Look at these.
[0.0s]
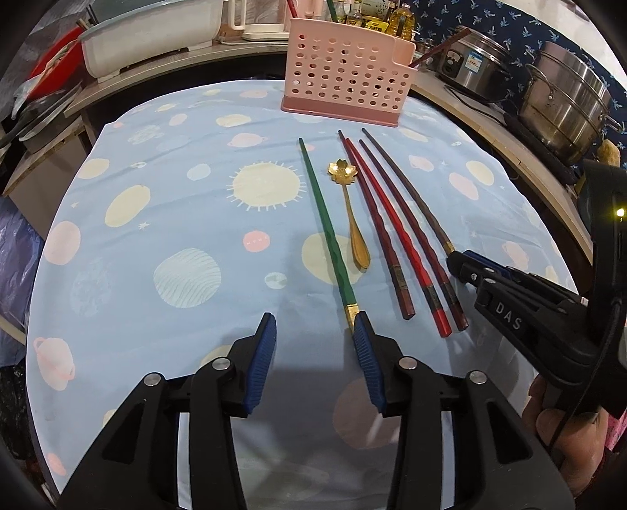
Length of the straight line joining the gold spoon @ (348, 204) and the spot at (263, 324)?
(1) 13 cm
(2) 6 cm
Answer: (1)
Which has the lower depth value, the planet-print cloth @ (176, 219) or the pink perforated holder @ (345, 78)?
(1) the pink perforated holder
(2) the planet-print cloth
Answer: (2)
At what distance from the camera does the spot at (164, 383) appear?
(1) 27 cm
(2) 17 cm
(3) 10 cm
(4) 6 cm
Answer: (4)
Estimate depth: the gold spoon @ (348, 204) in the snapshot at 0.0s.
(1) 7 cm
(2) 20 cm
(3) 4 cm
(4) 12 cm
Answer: (2)
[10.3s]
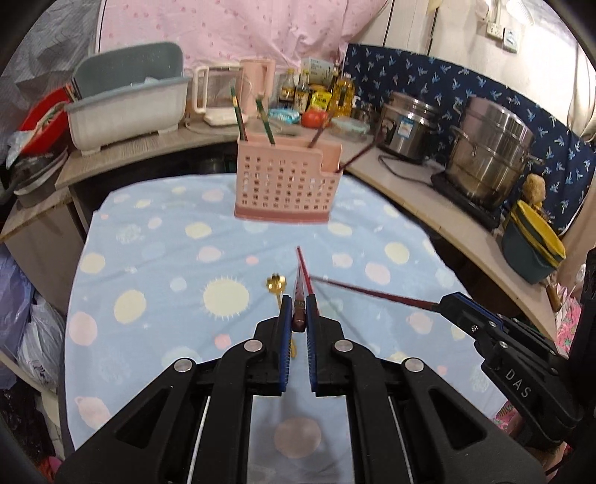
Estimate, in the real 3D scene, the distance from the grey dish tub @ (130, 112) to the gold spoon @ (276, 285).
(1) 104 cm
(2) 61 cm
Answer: (2)
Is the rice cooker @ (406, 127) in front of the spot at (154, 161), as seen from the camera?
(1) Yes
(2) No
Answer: (2)
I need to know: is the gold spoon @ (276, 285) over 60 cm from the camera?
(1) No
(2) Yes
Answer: (1)
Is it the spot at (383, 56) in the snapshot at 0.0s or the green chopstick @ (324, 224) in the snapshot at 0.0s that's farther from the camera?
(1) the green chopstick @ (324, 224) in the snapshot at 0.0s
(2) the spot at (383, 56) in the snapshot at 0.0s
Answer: (2)
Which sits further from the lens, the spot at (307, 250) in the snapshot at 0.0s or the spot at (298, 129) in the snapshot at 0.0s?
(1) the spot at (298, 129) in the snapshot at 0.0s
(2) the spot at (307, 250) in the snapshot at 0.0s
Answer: (1)
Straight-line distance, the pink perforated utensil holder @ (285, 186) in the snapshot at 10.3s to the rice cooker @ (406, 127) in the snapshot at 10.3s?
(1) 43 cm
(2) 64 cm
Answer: (2)
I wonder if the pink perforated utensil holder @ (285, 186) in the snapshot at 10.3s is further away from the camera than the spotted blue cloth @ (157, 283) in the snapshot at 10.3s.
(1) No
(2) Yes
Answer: (2)
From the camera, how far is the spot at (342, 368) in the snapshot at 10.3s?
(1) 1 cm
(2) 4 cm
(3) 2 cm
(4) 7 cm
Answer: (4)
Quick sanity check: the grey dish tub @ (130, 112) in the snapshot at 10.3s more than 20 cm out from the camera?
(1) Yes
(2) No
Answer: (1)
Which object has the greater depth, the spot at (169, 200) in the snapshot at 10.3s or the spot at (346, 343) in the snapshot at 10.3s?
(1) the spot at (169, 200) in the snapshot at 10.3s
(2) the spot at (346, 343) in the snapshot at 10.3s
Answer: (1)
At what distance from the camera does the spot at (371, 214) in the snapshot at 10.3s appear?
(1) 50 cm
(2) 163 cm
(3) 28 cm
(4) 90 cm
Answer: (1)
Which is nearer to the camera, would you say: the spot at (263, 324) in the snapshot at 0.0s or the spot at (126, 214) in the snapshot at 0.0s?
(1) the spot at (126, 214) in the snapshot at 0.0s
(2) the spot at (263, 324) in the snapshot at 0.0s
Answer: (2)
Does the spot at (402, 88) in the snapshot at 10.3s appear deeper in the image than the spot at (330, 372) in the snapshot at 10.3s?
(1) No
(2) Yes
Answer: (2)
